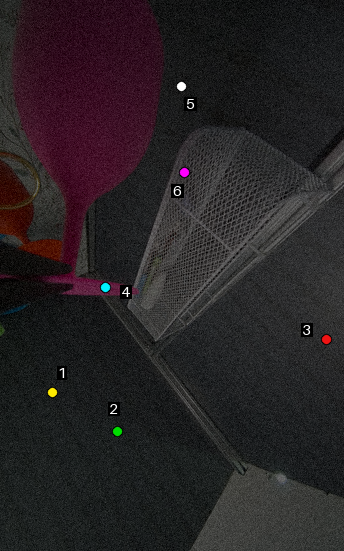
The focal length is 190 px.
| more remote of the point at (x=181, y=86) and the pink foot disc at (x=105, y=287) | The point at (x=181, y=86) |
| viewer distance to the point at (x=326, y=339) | 297 millimetres |
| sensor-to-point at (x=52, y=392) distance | 657 millimetres |
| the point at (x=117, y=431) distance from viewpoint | 649 millimetres |
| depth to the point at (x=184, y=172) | 201 millimetres |
